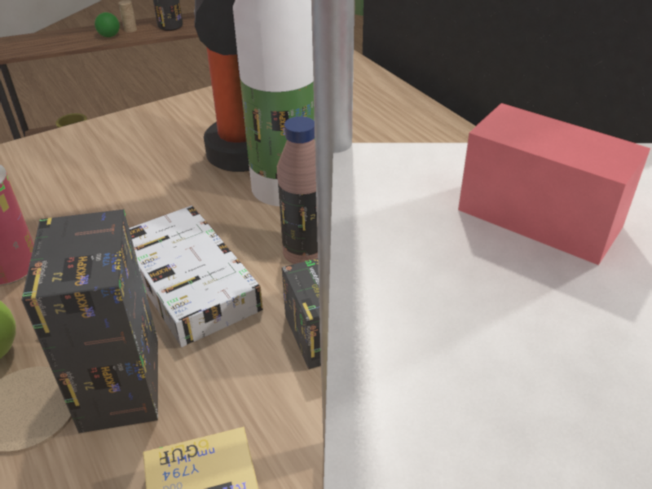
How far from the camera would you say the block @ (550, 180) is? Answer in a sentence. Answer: From the lens, the block @ (550, 180) is about 280 mm away.
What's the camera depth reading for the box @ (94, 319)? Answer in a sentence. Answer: The depth at the box @ (94, 319) is 495 mm.
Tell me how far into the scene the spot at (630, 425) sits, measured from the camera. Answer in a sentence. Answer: The estimated depth of the spot at (630, 425) from the camera is 226 mm.
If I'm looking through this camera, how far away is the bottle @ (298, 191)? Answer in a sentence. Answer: The depth of the bottle @ (298, 191) is 674 mm.
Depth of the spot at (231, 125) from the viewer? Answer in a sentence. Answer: From the lens, the spot at (231, 125) is about 856 mm away.
